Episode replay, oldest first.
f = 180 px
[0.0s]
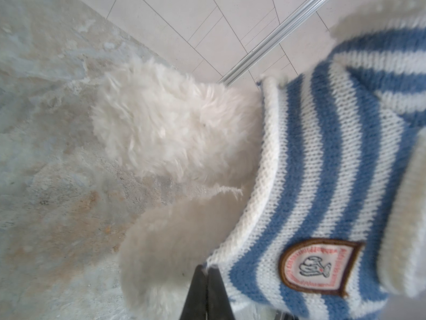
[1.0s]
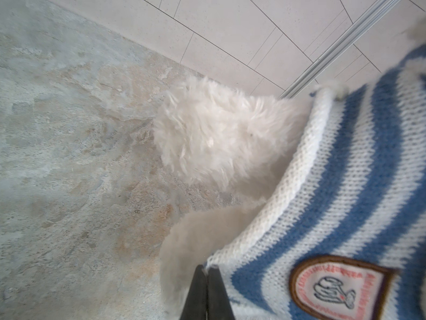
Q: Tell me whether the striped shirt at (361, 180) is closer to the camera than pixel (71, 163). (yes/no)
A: Yes
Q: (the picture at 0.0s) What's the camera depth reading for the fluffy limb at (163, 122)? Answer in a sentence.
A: The depth is 9.4 centimetres.
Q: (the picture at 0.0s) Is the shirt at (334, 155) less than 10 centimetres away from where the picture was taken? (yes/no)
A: Yes
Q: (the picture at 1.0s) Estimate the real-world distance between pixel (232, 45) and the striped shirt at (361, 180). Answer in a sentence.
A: I'd say 57.2 centimetres.
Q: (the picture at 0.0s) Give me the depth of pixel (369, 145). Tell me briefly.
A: 7.6 centimetres or so.
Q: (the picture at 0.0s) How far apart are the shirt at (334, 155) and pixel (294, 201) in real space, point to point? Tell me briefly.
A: Around 2.4 centimetres, point to point.
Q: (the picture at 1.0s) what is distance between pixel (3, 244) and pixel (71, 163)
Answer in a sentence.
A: I'd say 9.3 centimetres.
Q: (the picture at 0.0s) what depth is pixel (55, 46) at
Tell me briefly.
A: Roughly 26.4 centimetres.
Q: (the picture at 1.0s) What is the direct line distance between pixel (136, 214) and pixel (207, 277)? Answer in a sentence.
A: It comes to 17.6 centimetres.
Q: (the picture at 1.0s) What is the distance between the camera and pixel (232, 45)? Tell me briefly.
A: 54.6 centimetres or so.
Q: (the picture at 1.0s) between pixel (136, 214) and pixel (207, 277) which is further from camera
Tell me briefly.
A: Probably pixel (136, 214).
